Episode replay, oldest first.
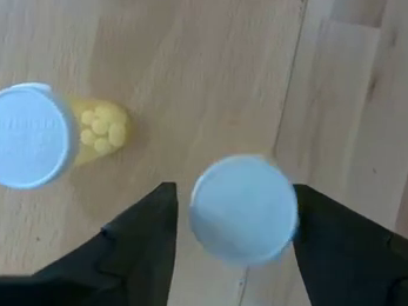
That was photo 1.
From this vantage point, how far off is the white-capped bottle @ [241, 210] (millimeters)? 92 millimeters.
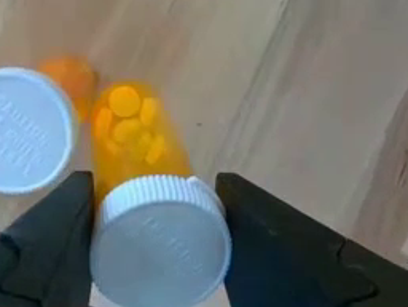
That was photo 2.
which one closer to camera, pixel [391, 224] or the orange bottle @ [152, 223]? The orange bottle @ [152, 223] is in front.
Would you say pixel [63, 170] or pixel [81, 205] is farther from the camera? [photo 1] Pixel [81, 205] is the more distant one.
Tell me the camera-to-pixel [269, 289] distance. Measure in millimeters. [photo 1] Around 312 millimeters.
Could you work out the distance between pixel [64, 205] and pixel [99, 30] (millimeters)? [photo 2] ~87 millimeters
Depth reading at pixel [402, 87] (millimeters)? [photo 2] Its depth is about 323 millimeters.
